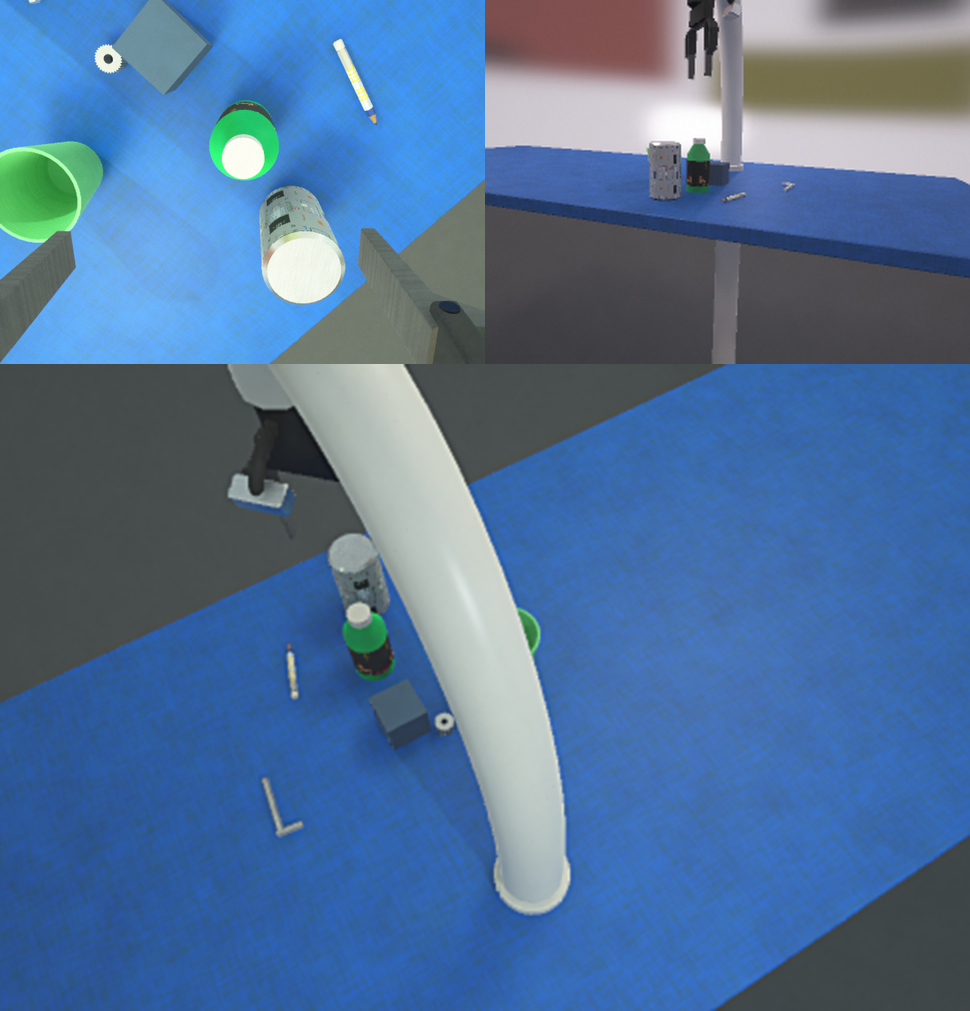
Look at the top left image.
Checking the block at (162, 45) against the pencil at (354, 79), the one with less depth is the block.
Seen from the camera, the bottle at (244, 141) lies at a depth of 10.9 inches.
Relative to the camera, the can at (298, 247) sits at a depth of 12.0 inches.
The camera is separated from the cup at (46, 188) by 16.0 inches.
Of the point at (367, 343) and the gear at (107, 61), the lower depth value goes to the gear at (107, 61).
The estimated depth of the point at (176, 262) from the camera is 17.7 inches.
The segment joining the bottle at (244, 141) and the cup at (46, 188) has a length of 9.6 inches.
